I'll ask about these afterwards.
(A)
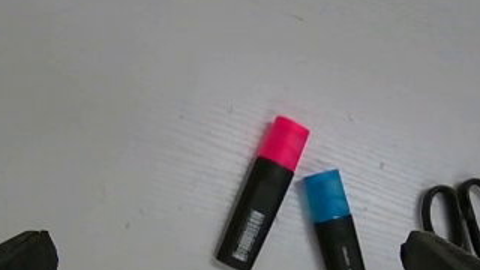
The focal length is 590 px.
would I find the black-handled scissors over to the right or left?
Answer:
Right
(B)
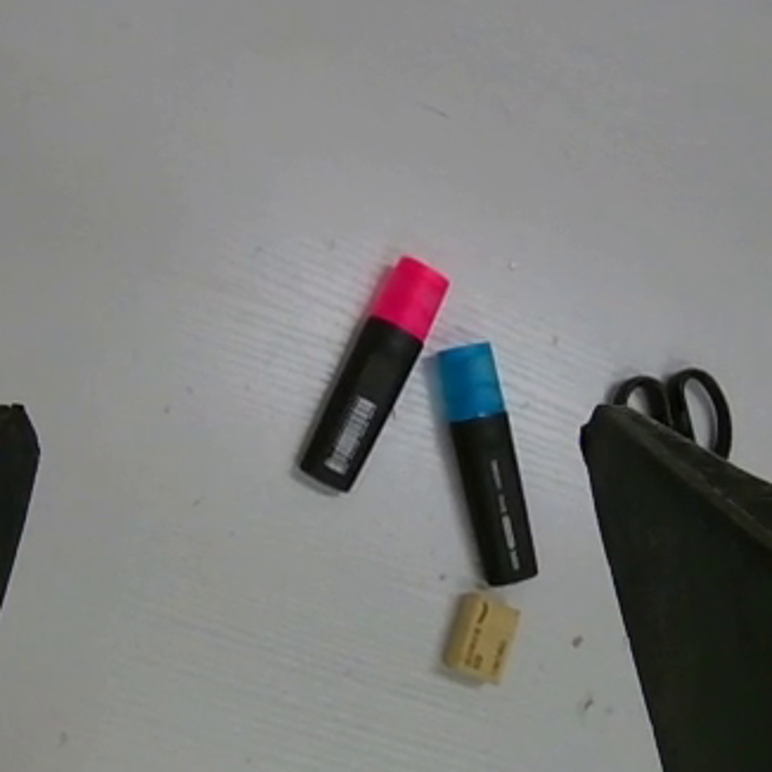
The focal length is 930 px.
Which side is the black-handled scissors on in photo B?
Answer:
Right
